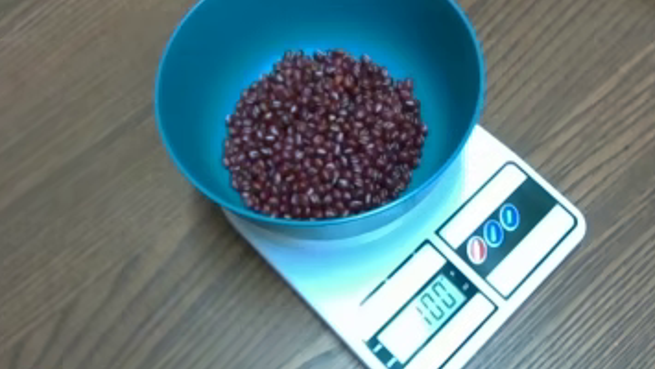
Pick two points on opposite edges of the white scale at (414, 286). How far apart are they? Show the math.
True size ≈ 14.9 cm
Opposite edges: (320, 315), (495, 140)
Size in the image = √((495 - 320)² + (315 - 140)²) = 247 px
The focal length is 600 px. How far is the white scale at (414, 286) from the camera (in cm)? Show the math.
Distance from the camera = focal length × true size / size in the image = 600 × 14.9 / 247 = 36.2 cm
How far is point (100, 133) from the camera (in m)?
0.417
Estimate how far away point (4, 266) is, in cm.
37.8
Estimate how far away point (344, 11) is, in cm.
36.5
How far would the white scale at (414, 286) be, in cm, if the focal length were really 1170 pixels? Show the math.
Distance from the camera = focal length × true size / size in the image = 1170 × 14.9 / 247 = 70.6 cm
